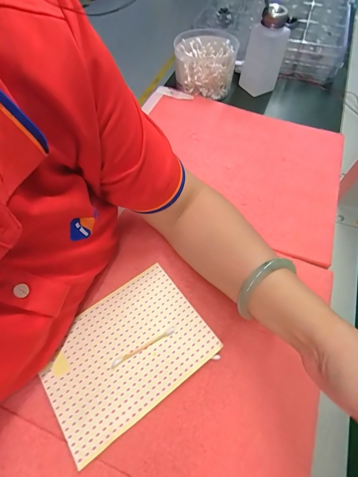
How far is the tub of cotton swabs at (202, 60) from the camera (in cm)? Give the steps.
Endpoints: (212, 28), (213, 99)
Actual size: about 13.6 cm
Size in the image = sqrt((213 - 212)^2 + (99 - 28)^2) = 71 px
Focal length: about 270 px
Depth = focal length * actual size / size in the image = 270 * 13.6 / 71 = 51.7 cm
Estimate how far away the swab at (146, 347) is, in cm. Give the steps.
Endpoints: (110, 366), (174, 328)
Actual size: about 7.9 cm
Size in the image = sqrt((174 - 110)^2 + (366 - 328)^2) = 74 px
Depth = focal length * actual size / size in the image = 270 * 7.9 / 74 = 28.8 cm
